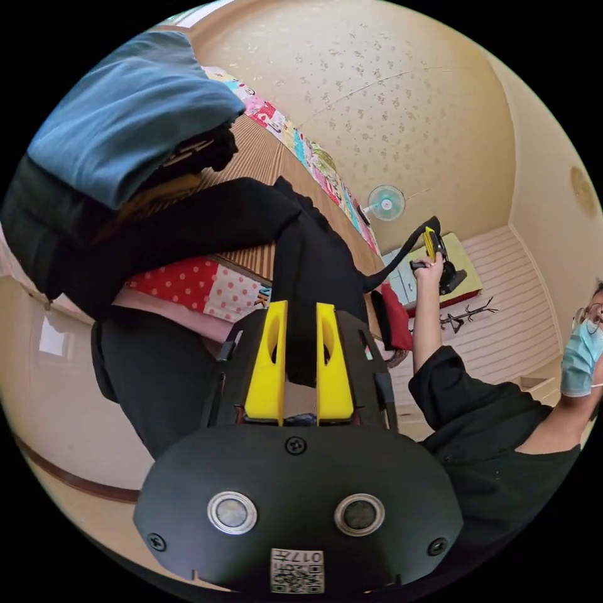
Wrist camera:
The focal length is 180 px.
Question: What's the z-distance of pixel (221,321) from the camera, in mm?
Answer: 323 millimeters, roughly.

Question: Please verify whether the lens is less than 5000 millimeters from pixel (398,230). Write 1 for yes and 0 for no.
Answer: 1

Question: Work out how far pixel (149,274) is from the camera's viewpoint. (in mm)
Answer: About 212 millimeters from the camera.

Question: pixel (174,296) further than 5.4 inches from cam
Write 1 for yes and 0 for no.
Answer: 1

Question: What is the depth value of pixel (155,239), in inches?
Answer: 8.4 inches from the camera.

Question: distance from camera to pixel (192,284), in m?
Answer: Estimated at 0.267 meters.

